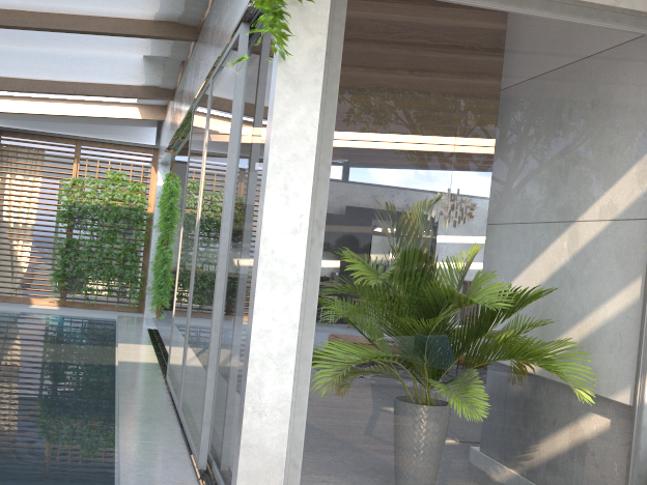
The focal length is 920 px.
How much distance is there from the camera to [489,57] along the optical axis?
169 inches

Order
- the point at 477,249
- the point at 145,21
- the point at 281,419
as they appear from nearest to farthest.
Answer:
the point at 281,419 < the point at 477,249 < the point at 145,21

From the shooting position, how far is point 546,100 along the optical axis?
4.36 meters

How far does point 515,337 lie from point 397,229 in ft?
2.54

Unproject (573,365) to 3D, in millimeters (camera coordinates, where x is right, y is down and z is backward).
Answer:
(1202, 590, -4395)

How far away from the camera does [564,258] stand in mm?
4382

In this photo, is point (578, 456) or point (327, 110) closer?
point (327, 110)

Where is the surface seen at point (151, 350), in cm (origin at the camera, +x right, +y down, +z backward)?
(-213, 135, -1141)

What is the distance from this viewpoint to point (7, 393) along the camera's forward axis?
25.8 feet

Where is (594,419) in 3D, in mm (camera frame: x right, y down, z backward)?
(1311, 855, -4422)

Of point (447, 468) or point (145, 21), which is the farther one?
point (145, 21)

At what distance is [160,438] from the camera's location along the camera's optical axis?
6.35 metres

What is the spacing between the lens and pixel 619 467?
4454mm

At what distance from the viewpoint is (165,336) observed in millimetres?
13314

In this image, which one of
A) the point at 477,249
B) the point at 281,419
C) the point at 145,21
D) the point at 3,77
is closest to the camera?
the point at 281,419

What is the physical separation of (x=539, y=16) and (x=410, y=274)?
4.49ft

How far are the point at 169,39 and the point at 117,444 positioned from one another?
4.68m

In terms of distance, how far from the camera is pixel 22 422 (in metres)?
6.74

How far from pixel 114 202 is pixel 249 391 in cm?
1341

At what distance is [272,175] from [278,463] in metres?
1.26

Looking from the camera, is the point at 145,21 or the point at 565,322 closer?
the point at 565,322

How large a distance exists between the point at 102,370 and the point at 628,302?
661 cm

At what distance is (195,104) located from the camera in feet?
29.0
